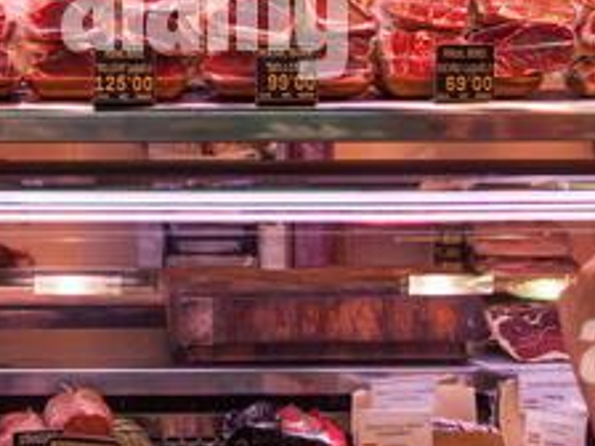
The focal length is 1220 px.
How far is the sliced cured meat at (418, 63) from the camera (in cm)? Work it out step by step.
Edges: (376, 40), (465, 40)
True size ≈ 18.7 cm
Size in the image = 465 − 376 = 89 px
Distance = focal length × true size ÷ size in the image = 1220 × 18.7 ÷ 89 = 256.3 cm
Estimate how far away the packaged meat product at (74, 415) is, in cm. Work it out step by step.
Edges: (42, 414), (113, 414)
True size ≈ 16.3 cm
Size in the image = 113 − 42 = 71 px
Distance = focal length × true size ÷ size in the image = 1220 × 16.3 ÷ 71 = 280.1 cm
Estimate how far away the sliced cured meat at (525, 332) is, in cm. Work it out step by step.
Edges: (489, 332), (560, 332)
True size ≈ 17.2 cm
Size in the image = 560 − 489 = 71 px
Distance = focal length × true size ÷ size in the image = 1220 × 17.2 ÷ 71 = 295.5 cm
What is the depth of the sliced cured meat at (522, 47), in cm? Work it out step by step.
Edges: (470, 40), (574, 40)
True size ≈ 21.8 cm
Size in the image = 574 − 470 = 104 px
Distance = focal length × true size ÷ size in the image = 1220 × 21.8 ÷ 104 = 255.7 cm
